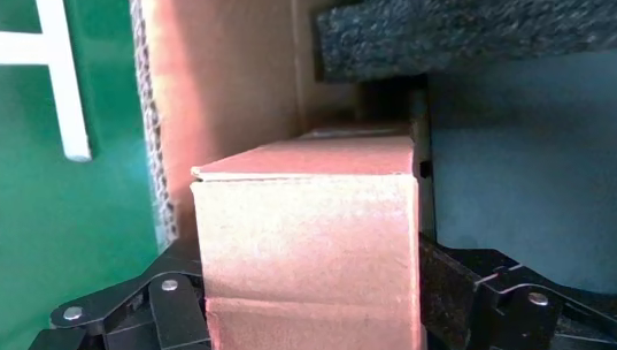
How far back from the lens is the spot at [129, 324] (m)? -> 0.112 metres
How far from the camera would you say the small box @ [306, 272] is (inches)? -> 4.8 inches
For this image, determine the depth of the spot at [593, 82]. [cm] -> 33.7 centimetres
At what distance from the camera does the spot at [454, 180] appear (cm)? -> 38.1 centimetres
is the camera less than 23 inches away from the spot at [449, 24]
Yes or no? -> yes
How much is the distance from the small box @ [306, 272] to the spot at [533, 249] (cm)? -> 30.8 centimetres
